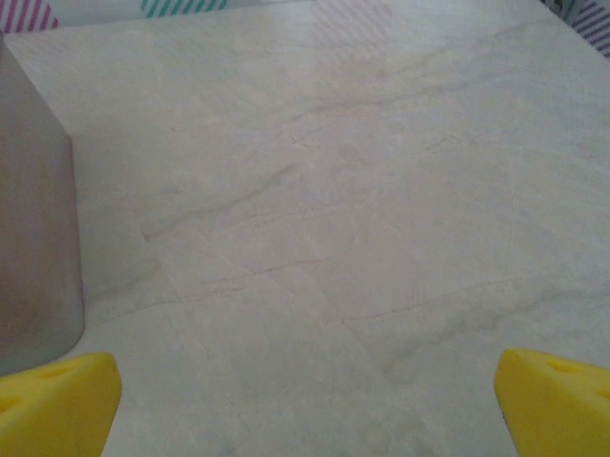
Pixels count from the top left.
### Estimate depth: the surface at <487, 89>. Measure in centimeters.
Approx. 26.6 cm

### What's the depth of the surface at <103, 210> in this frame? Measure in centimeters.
Approx. 21.8 cm

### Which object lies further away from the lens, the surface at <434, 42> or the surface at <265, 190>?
The surface at <434, 42>

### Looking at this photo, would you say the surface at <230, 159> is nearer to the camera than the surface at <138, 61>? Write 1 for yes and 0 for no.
1

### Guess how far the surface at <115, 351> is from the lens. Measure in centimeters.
Approx. 16.5 cm

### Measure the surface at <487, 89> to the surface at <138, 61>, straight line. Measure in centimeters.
Approx. 28.5 cm

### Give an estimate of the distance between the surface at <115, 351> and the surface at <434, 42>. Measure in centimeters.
Approx. 32.1 cm

